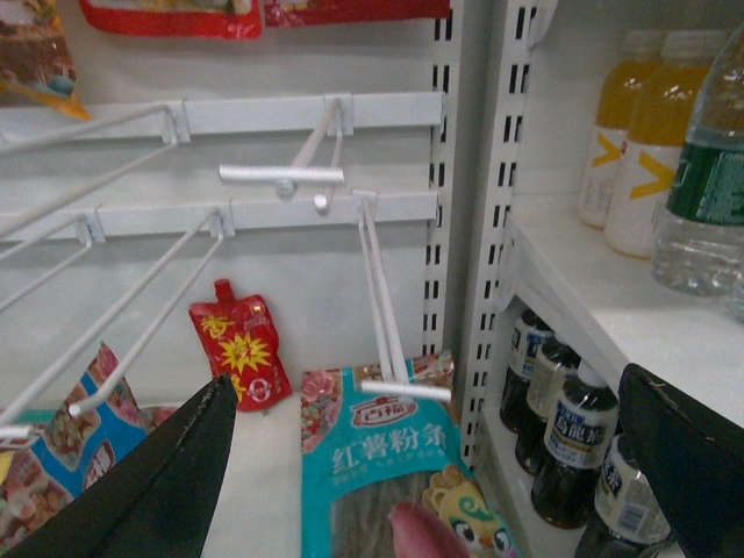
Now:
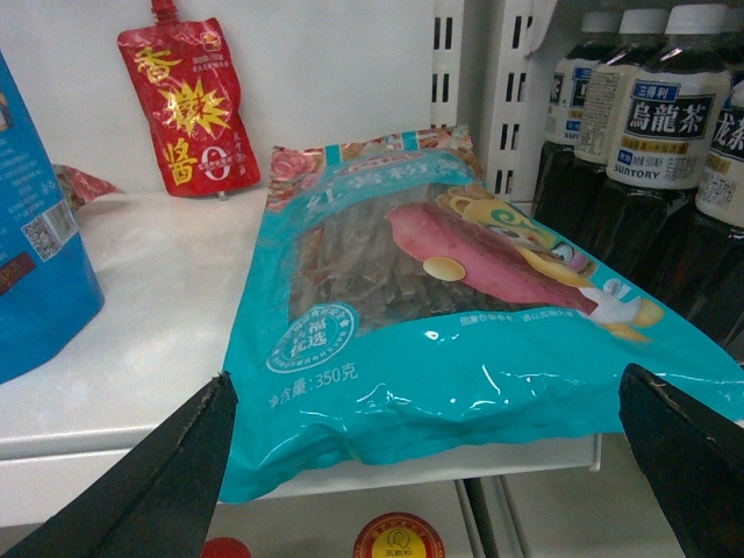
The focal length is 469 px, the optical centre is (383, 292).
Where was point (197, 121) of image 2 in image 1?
[246, 362]
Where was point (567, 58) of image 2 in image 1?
[523, 320]
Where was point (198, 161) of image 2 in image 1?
[246, 389]
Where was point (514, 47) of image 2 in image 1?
[486, 299]
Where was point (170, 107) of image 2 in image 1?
[226, 353]
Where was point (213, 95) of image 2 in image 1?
[258, 342]
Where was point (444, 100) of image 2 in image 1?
[433, 328]
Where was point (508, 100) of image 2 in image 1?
[482, 329]
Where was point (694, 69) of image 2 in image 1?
[593, 407]
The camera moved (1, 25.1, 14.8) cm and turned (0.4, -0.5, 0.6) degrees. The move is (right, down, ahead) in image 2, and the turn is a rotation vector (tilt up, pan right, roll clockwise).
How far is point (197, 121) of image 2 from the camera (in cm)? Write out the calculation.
In image 1: (246, 362)
Lens distortion: small
Without the rotation = (246, 362) rotated by (-0.4, 0.5, -0.6) degrees = (251, 367)
Parallax in y = 367 - 121 = 246 px
Pixels from centre = 367 - 292 = 75 px
Depth = (focal length * move down - pixels from centre * move ahead) / parallax = (469 * 25.1 - 75 * 14.8) / 246 = (11771.9 - 1110) / 246 = 10661.9 / 246 = 43.3 cm
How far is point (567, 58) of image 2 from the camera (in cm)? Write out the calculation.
In image 1: (523, 320)
Lens distortion: small
Without the rotation = (523, 320) rotated by (-0.4, 0.5, -0.6) degrees = (528, 322)
Parallax in y = 322 - 58 = 264 px
Pixels from centre = 322 - 292 = 30 px
Depth = (focal length * move down - pixels from centre * move ahead) / parallax = (469 * 25.1 - 30 * 14.8) / 264 = (11771.9 - 444) / 264 = 11327.9 / 264 = 42.9 cm
